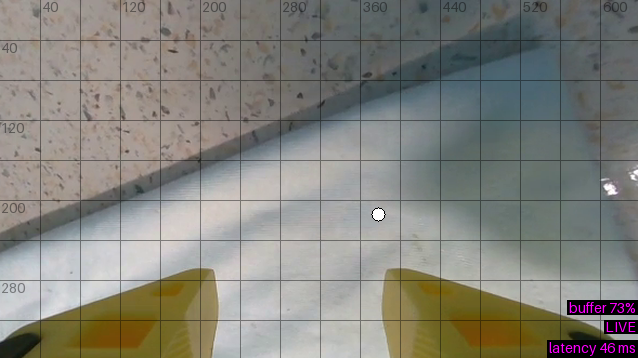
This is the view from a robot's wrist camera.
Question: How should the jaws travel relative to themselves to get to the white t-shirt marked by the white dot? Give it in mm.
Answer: 22 mm right, 0 mm up, 27 mm forward

